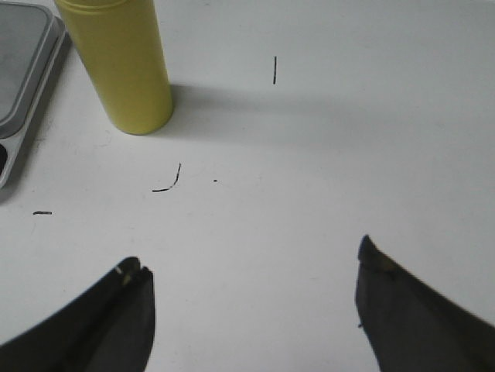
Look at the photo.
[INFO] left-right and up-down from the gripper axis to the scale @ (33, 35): 20.3cm left and 6.9cm up.
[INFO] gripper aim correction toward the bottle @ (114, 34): 9.1cm left and 7.0cm up.
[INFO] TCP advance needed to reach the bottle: 17.3cm.
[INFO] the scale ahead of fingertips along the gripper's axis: 28.4cm.
